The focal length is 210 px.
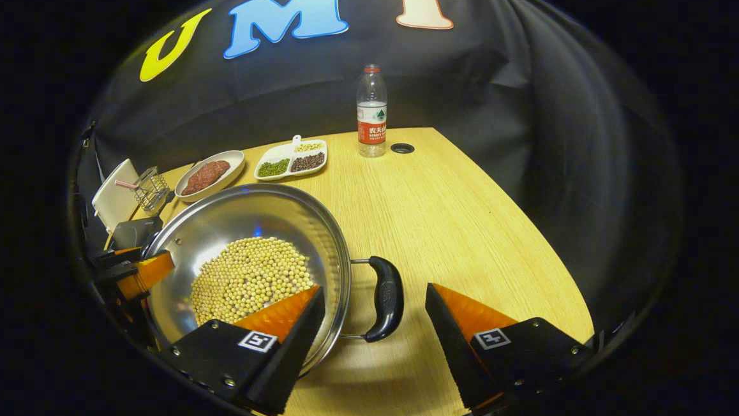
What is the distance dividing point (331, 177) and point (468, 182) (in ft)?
0.848

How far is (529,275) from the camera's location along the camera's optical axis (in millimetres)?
187

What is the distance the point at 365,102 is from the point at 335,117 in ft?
0.653

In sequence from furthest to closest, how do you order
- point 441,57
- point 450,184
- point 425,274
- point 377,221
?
point 441,57, point 450,184, point 377,221, point 425,274

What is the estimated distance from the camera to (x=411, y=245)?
0.808 feet

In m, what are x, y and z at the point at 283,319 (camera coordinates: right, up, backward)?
(-0.050, -0.074, -0.095)

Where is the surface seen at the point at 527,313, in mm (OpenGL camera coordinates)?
(178, -137, -149)

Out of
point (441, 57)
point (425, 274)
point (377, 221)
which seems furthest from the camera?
point (441, 57)

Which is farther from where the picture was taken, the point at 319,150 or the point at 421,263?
the point at 319,150

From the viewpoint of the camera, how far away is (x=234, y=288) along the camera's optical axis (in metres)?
0.188

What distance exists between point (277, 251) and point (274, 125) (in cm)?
45.2

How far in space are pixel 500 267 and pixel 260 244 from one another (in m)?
0.308

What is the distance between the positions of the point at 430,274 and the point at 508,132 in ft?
1.904

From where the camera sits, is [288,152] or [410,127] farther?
[410,127]

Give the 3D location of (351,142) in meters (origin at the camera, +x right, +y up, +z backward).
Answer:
(-0.047, 0.190, -0.500)

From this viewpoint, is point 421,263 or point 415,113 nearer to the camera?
point 421,263

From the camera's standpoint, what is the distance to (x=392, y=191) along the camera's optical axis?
334 mm

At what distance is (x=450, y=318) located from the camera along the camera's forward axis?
0.096 meters

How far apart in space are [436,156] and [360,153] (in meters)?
0.167

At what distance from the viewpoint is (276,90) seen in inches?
16.56

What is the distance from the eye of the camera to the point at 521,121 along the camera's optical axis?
0.448 metres

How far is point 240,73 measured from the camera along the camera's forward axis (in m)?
0.351

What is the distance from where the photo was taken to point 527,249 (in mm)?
218
